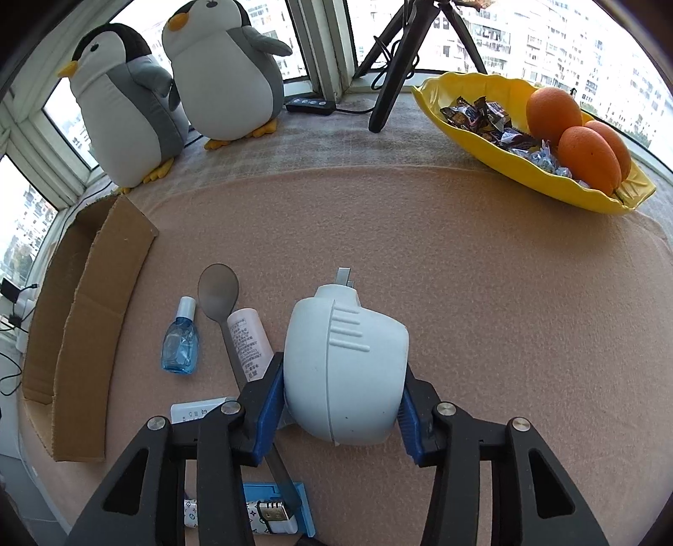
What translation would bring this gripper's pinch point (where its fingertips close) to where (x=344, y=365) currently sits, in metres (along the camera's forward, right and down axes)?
(-0.040, 0.001, -0.011)

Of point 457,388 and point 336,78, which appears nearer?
point 457,388

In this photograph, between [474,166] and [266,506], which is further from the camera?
[474,166]

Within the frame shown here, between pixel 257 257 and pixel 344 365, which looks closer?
pixel 344 365

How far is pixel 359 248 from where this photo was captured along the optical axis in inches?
6.72

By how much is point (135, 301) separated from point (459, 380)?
0.877ft

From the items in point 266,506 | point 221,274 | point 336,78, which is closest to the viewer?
point 266,506

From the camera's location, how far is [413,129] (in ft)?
0.729

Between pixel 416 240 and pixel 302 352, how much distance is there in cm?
11.3

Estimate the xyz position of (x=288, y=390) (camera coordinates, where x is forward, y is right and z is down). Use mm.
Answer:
(93, -19, 37)

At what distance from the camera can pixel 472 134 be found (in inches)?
5.20

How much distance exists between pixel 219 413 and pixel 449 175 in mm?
222

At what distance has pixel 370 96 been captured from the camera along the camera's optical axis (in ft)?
0.859

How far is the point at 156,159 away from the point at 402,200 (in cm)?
33.5

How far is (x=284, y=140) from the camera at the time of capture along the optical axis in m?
0.246

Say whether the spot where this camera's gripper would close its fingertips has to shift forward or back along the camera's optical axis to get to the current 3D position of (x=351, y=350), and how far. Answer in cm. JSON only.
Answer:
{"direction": "back", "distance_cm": 3.7}

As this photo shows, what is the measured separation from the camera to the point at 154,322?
0.176 metres

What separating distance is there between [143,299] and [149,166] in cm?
22.2

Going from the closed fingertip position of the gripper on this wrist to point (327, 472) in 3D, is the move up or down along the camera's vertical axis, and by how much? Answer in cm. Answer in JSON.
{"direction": "down", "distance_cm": 6.2}

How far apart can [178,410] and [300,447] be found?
7.5 centimetres

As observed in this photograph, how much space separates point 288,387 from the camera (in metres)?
0.093

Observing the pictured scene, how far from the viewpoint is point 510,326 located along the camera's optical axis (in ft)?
0.433

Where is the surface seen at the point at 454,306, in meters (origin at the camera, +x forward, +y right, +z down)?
(0.144, 0.069, 0.008)

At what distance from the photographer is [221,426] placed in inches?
2.58

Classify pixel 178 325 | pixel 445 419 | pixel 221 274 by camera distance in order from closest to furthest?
pixel 445 419
pixel 178 325
pixel 221 274

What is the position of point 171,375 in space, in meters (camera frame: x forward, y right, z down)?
(0.155, -0.121, 0.061)

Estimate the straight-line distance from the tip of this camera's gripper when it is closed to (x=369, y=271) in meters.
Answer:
0.063
